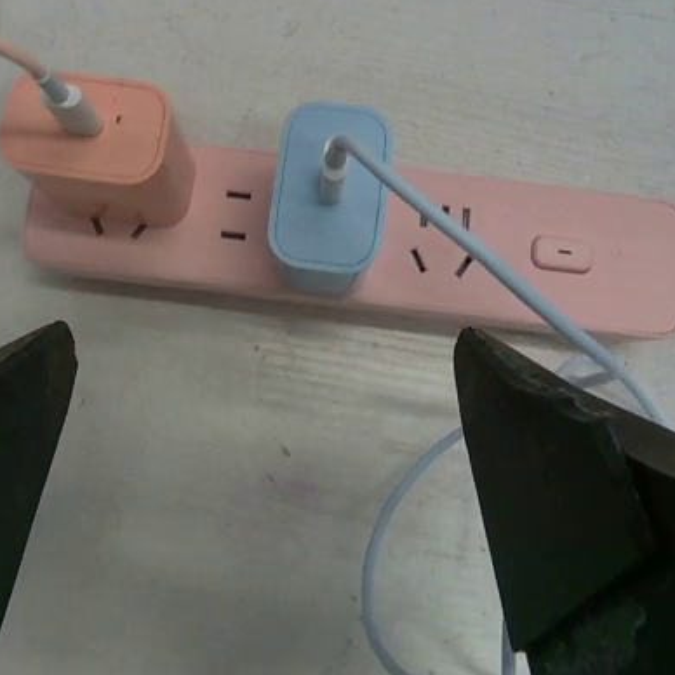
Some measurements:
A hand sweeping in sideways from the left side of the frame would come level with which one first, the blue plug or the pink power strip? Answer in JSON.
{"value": "the blue plug"}
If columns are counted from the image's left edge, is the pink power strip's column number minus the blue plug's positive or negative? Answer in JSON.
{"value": "positive"}
